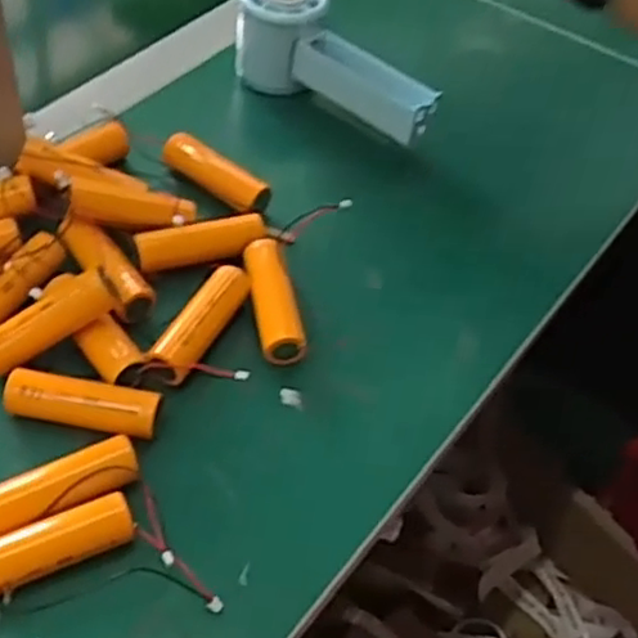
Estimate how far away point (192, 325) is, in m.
0.418
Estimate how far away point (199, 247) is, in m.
0.446
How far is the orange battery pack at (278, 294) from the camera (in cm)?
44.1
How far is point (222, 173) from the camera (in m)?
0.487
